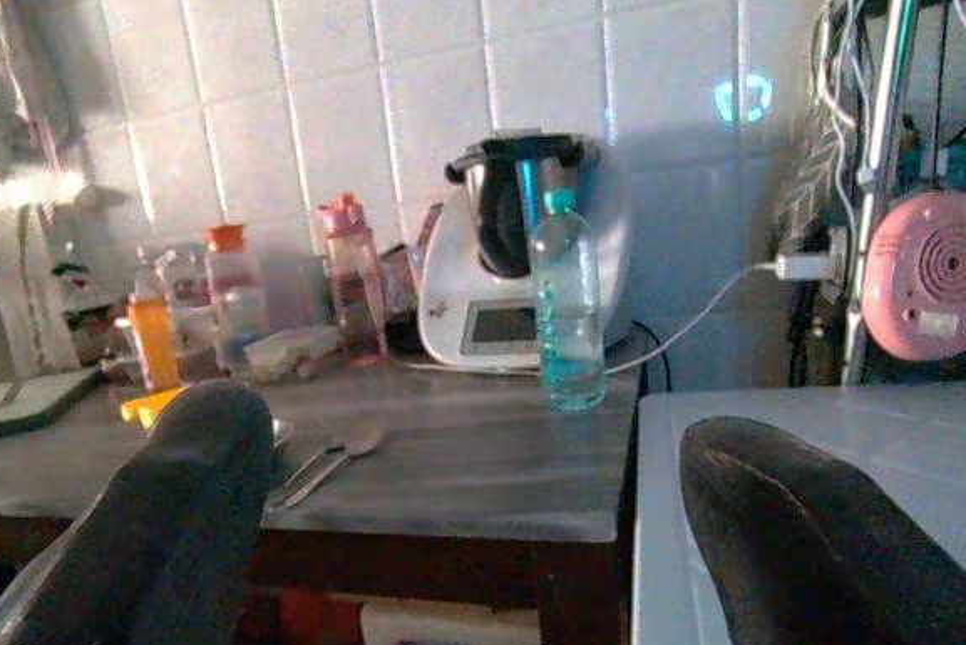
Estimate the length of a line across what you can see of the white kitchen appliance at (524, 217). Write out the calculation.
Physical size ~ 28.4 cm
Edges: (524, 136), (524, 366)
Apparent size = 366 - 136 = 230 px
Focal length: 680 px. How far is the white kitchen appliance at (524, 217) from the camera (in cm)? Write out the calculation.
Depth = focal length * physical size / apparent size = 680 * 28.4 / 230 = 84.0 cm
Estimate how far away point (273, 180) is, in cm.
124.1
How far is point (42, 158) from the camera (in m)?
1.406
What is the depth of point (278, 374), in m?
0.986
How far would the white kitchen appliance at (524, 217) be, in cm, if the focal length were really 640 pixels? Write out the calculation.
Depth = focal length * physical size / apparent size = 640 * 28.4 / 230 = 79.0 cm
